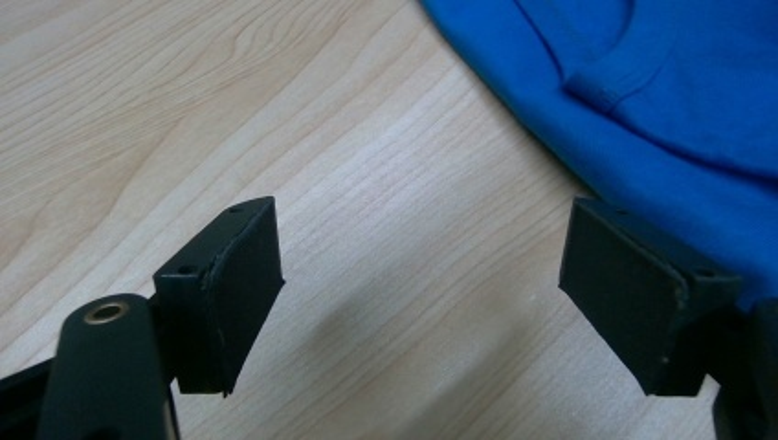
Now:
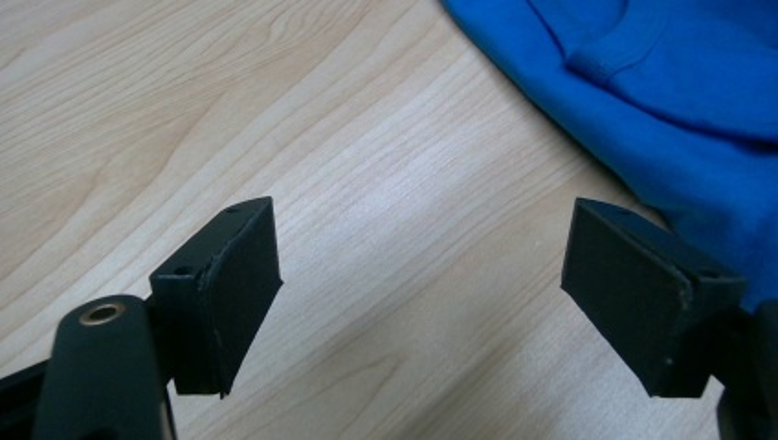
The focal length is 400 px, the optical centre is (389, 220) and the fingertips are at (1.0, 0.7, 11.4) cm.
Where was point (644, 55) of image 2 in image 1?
[653, 76]
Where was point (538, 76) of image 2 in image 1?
[533, 99]
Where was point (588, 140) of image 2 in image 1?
[590, 177]
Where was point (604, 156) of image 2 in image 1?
[609, 198]
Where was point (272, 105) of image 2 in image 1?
[235, 133]
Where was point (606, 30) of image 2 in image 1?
[609, 46]
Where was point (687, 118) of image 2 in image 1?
[705, 154]
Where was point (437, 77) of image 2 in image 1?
[421, 98]
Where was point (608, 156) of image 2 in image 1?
[613, 198]
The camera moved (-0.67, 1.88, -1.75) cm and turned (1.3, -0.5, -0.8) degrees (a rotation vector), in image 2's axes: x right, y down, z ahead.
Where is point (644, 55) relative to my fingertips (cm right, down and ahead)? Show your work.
Match in image 1: (653, 76)
Lens distortion: small
Without the rotation = (653, 76) rotated by (-1.3, 0.5, 0.8) degrees = (658, 89)
Parallax in y = 89 - 55 = 34 px
Pixels from centre = 89 - 220 = -131 px
Depth = (focal length * move down - pixels from centre * move ahead) / parallax = (400 * 1.88 - (-131) * (-1.75)) / 34 = (752 - 229.25) / 34 = 522.75 / 34 = 15.4 cm
Right of the camera ~ 10.0 cm
Down from the camera ~ -6.4 cm
Offset = (right, down, depth) - fingertips = (10.0, -6.4, 15.4) - (1.0, 0.7, 11.4) = (9.0, -7.1, 4.0) cm
Would closing now pinch that exact spot? no
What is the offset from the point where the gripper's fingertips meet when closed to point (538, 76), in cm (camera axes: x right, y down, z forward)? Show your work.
Match in image 1: (533, 99)
Lens distortion: small
Without the rotation = (533, 99) rotated by (-1.3, 0.5, 0.8) degrees = (538, 111)
Parallax in y = 111 - 76 = 35 px
Pixels from centre = 111 - 220 = -109 px
Depth = (focal length * move down - pixels from centre * move ahead) / parallax = (400 * 1.88 - (-109) * (-1.75)) / 35 = (752 - 190.75) / 35 = 561.25 / 35 = 16.0 cm
Right of the camera = (x - centre x) * depth / focal length = (538 - 389) * 16.0 / 400 = 6.0 cm
Down from the camera = (y - centre y) * depth / focal length = (76 - 220) * 16.0 / 400 = -5.8 cm
Offset = (right, down, depth) - fingertips = (6.0, -5.8, 16.0) - (1.0, 0.7, 11.4) = (5.0, -6.5, 4.6) cm
Would closing now pinch that exact spot? no
